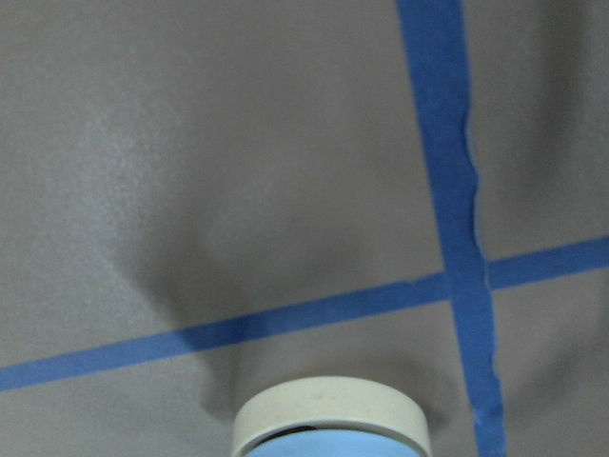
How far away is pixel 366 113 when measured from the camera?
9.2 cm

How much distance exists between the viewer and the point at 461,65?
3.42 inches

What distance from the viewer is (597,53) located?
0.275ft

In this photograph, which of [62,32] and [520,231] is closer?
[62,32]

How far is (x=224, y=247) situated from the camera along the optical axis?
0.115m

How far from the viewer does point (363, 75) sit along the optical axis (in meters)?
0.087

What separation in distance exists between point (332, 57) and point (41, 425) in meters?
0.173

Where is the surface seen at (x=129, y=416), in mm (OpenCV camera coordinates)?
(-65, 70, 165)

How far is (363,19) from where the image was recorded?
0.264 ft

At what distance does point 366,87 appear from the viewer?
0.088 m

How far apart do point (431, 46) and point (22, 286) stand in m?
0.123

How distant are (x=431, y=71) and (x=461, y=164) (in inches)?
0.91

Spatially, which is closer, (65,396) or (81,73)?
(81,73)

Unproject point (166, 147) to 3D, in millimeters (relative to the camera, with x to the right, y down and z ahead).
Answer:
(-30, -18, 97)

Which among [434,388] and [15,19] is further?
[434,388]

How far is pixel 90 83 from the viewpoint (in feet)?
0.291

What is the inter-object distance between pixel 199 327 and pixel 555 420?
136 mm

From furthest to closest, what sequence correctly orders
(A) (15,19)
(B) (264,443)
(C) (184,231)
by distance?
(B) (264,443) > (C) (184,231) > (A) (15,19)

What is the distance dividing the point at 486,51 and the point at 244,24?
0.153 feet

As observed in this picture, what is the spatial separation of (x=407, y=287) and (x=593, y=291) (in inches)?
2.09

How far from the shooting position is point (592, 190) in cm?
10.4

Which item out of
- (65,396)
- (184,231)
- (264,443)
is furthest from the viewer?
(65,396)

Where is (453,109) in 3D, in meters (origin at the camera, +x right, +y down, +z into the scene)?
(0.031, -0.025, 0.092)
